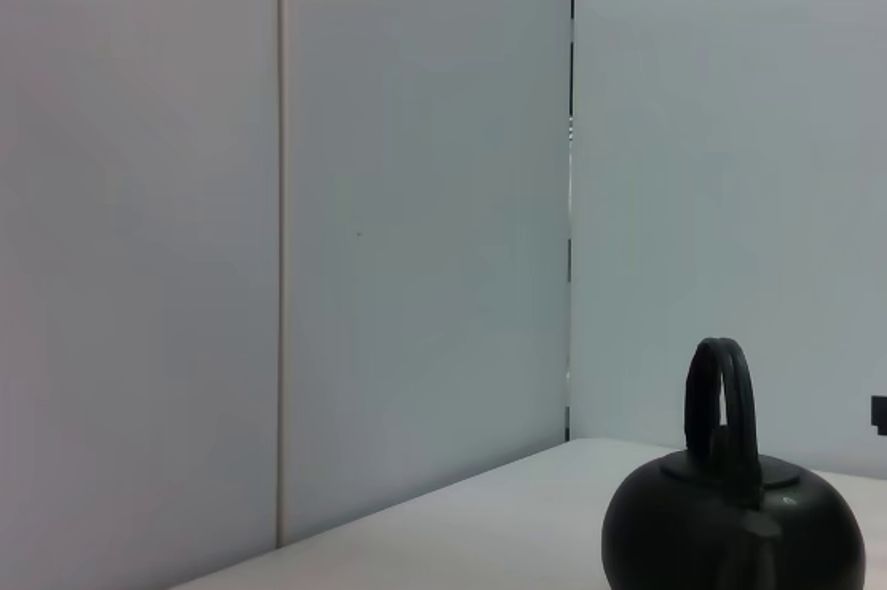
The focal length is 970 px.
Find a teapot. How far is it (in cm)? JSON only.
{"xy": [731, 555], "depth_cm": 43.6}
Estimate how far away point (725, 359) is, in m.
0.489
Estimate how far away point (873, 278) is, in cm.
85.0
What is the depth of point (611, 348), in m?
0.975
